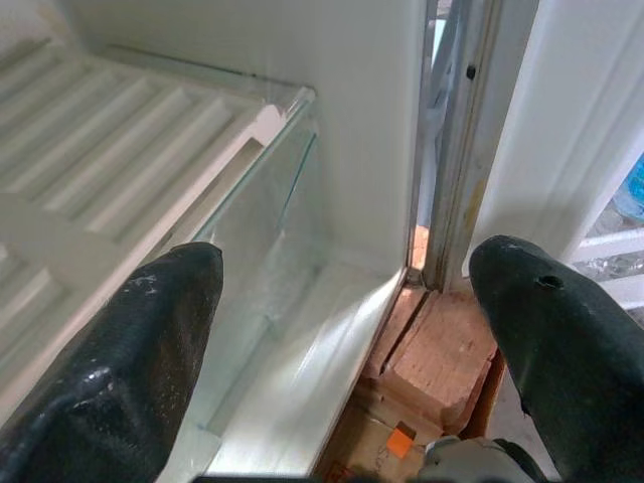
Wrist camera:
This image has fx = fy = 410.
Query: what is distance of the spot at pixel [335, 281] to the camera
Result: 0.450m.
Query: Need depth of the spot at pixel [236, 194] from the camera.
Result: 0.256m.
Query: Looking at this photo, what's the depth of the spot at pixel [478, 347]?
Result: 0.474m.
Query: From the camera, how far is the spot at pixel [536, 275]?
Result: 0.077m.
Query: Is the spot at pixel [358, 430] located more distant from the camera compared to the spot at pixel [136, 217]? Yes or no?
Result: Yes.
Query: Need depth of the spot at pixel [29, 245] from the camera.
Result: 0.198m.
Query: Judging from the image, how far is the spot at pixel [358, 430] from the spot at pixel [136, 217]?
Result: 0.497m.
